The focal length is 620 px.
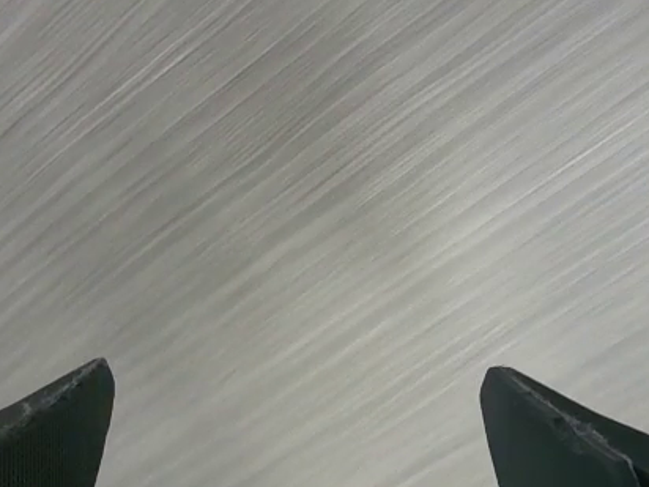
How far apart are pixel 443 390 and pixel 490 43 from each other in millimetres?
182

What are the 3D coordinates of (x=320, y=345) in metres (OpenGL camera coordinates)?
(-0.002, -0.057, -0.343)

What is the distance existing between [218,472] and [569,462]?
0.301 meters

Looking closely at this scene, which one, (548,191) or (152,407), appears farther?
(152,407)

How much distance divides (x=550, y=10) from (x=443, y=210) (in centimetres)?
10.6

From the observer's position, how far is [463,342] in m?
0.335

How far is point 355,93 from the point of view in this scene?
0.318 meters

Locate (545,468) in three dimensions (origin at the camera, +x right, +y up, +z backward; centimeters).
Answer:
(4.0, -4.0, -10.8)

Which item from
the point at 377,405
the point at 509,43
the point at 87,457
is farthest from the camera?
the point at 377,405

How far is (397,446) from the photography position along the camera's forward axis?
0.349 m

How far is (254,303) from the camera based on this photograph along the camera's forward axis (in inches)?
13.45

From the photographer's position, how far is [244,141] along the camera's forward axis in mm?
327

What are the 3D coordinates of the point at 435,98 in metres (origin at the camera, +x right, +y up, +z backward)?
(0.055, 0.071, -0.315)

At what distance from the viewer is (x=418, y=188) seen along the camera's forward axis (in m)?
0.323

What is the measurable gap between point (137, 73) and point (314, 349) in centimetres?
17.3

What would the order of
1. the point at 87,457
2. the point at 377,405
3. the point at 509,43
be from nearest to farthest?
the point at 87,457 < the point at 509,43 < the point at 377,405

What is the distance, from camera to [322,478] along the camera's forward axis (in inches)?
14.04

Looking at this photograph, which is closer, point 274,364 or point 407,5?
point 407,5

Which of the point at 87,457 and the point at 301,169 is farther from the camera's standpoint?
the point at 301,169

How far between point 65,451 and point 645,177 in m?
0.297

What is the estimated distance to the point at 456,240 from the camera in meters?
0.326

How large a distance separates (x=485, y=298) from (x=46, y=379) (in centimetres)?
26.0

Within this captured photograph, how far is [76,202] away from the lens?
0.341 metres
